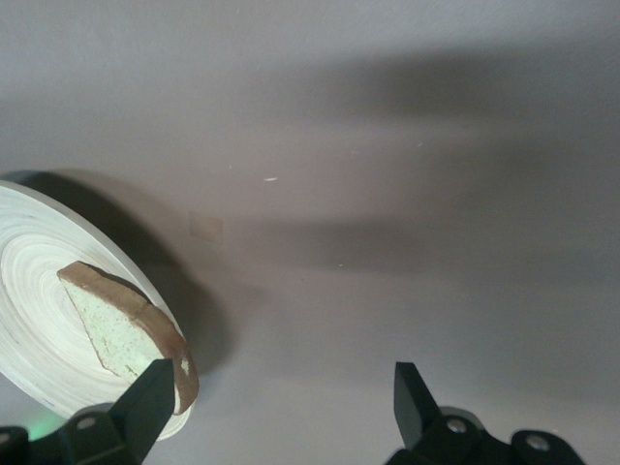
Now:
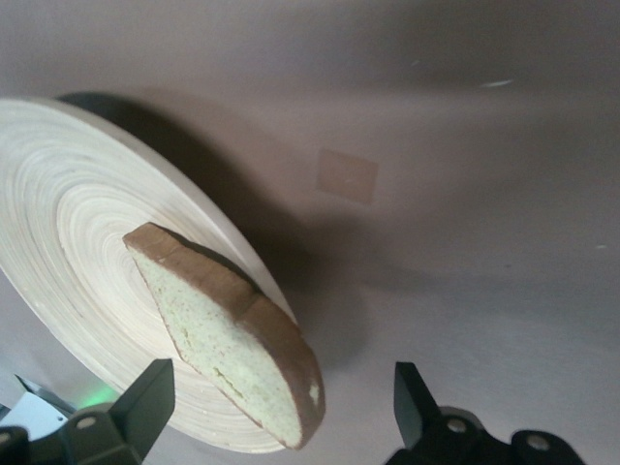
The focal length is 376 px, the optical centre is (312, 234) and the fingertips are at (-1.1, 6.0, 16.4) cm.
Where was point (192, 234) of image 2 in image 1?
[108, 268]
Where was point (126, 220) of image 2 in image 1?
[59, 260]
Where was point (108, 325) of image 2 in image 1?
[41, 349]
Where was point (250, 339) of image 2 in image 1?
[141, 331]
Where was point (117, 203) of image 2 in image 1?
[53, 248]
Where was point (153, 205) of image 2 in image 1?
[80, 249]
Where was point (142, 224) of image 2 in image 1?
[72, 262]
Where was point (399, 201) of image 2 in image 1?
[237, 242]
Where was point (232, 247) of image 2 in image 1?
[130, 274]
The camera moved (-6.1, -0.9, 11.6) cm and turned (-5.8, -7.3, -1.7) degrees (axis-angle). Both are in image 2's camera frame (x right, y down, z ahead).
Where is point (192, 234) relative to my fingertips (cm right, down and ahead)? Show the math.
In image 1: (108, 268)
Lens distortion: small, but there's too little parallax to triangulate reliably
Depth by eye ≈ 20.8 cm
Right of the camera = (x − centre x) × depth / focal length = (192 − 312) × 20.8 / 376 = -6.6 cm
Down from the camera = (y − centre y) × depth / focal length = (234 − 234) × 20.8 / 376 = 0.0 cm
Offset = (right, down, depth) − fingertips = (-6.6, 0.0, 20.8) − (-1.1, 6.0, 16.4) = (-5.5, -6.0, 4.4) cm
Between the fingers? no
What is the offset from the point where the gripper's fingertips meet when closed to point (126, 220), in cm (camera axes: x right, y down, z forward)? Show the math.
In image 1: (59, 260)
Lens distortion: small
Without the rotation = (59, 260) rotated by (5.8, 7.3, 1.7) degrees = (124, 215)
Disparity in y = 215 − 220 = -5 px, too small to triangulate
Depth by eye ≈ 25.4 cm
Right of the camera = (x − centre x) × depth / focal length = (126 − 312) × 25.4 / 376 = -12.6 cm
Down from the camera = (y − centre y) × depth / focal length = (220 − 234) × 25.4 / 376 = -0.9 cm
Offset = (right, down, depth) − fingertips = (-12.6, -0.9, 25.4) − (-1.1, 6.0, 16.4) = (-11.5, -6.9, 9.0) cm
Between the fingers? no
